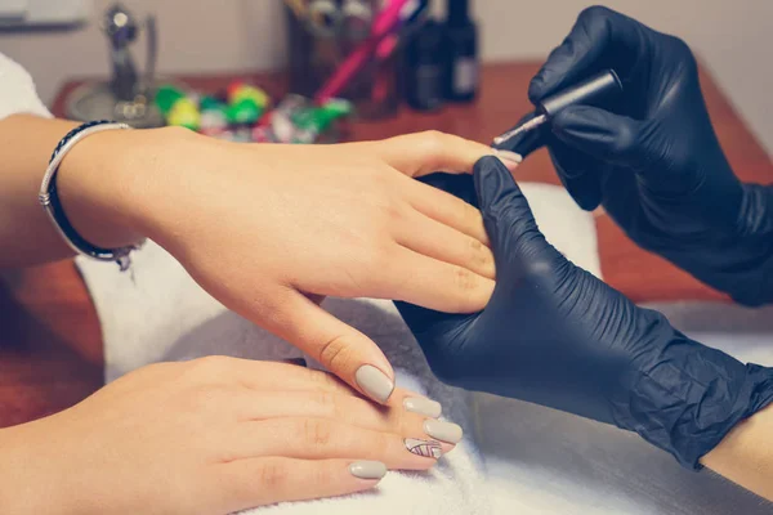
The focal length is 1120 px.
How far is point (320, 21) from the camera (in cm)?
66.5
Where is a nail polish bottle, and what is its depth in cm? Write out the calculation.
Location: (424, 68)
Opposite edges: (423, 110), (427, 22)
Apparent size = √((427 - 423)² + (110 - 22)²) = 88 px
Actual size ≈ 5.4 cm
Distance from the camera = focal length × actual size / apparent size = 1120 × 5.4 / 88 = 68.7 cm
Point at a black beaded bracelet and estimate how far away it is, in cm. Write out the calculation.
Location: (56, 204)
Opposite edges: (67, 133), (89, 256)
Apparent size = √((89 - 67)² + (256 - 133)²) = 125 px
Actual size ≈ 5.3 cm
Distance from the camera = focal length × actual size / apparent size = 1120 × 5.3 / 125 = 47.5 cm
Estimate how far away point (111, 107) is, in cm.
69.5
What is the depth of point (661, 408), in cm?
41.8
